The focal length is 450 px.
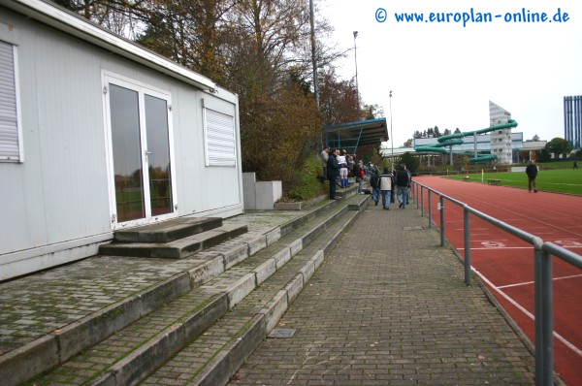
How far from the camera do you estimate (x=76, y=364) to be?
311 centimetres

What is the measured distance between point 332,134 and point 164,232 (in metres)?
25.2

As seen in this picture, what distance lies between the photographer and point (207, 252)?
20.2 ft

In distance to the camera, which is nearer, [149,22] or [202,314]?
[202,314]

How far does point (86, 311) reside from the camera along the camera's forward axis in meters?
3.62

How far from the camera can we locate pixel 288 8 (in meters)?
22.7

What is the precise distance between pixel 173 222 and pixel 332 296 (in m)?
2.78

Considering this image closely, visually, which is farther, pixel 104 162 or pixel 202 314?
pixel 104 162

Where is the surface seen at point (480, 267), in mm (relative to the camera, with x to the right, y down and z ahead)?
(3120, 1221, 7457)

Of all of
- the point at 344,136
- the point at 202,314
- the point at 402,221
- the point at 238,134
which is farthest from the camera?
the point at 344,136

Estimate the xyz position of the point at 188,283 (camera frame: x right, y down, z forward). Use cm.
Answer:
(-111, 98, 490)

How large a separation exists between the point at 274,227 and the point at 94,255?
3872 mm

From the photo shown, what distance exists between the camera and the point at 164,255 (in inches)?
226

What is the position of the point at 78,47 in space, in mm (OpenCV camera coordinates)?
(-2689, -1843, 5723)

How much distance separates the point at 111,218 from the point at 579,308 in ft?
17.8

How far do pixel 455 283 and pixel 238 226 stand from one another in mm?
3701

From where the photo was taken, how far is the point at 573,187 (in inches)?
1128

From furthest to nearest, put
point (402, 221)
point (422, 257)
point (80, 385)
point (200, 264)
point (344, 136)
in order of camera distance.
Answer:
point (344, 136) > point (402, 221) > point (422, 257) > point (200, 264) > point (80, 385)

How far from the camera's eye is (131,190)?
6.64 meters

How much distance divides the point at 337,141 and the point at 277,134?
57.8ft

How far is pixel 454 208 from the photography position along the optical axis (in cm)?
1942

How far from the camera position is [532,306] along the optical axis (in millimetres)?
3809

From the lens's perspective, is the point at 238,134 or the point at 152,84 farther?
the point at 238,134
